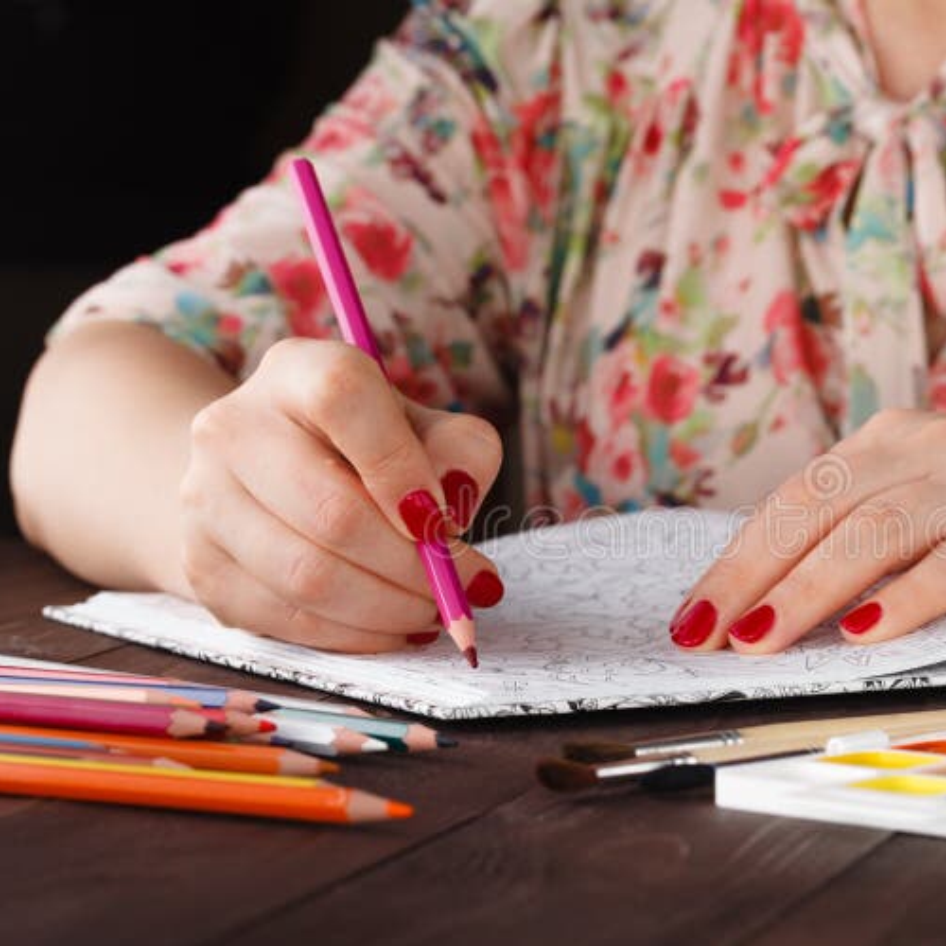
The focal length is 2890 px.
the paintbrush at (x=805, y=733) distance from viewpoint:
0.684 meters
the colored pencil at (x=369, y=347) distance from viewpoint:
0.797 meters
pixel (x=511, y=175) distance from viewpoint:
1.187 meters
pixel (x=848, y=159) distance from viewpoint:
1.124 meters
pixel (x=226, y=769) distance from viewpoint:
0.652 meters
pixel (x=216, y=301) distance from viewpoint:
1.062 meters
